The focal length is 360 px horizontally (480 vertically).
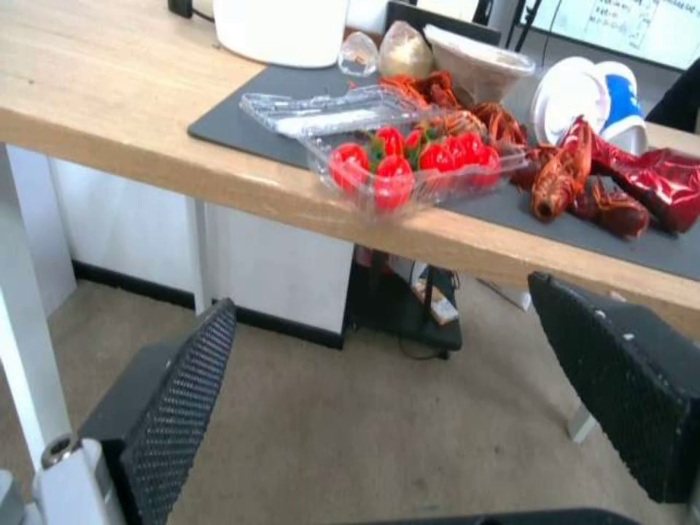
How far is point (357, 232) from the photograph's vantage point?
0.260 meters

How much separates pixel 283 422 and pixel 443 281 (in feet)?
2.521

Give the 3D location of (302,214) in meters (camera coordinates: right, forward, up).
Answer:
(-0.036, 0.258, 0.031)

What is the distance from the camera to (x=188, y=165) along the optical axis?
254mm

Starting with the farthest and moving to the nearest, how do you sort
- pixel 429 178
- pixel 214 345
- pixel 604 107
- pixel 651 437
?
1. pixel 604 107
2. pixel 429 178
3. pixel 214 345
4. pixel 651 437

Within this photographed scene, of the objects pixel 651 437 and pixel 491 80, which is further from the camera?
pixel 491 80

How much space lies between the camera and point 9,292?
446mm

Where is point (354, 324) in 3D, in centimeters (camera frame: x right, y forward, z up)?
(1.0, 127.9, -14.7)

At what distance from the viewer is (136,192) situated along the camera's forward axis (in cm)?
102.4

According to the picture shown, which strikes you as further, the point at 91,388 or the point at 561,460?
the point at 561,460

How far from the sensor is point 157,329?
3.630ft

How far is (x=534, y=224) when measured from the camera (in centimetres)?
28.9

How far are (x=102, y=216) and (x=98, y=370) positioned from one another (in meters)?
0.353

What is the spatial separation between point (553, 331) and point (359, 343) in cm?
113.8

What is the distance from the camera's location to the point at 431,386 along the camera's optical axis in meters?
1.170

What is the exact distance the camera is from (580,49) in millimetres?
2466

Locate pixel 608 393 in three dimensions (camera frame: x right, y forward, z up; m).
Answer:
(0.060, 0.083, -0.022)

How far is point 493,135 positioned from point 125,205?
107.4 centimetres

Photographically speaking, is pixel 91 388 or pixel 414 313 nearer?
pixel 91 388

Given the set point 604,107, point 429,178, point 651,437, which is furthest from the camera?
point 604,107

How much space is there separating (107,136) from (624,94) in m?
0.558

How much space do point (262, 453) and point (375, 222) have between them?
0.797 meters

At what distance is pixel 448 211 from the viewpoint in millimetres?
280
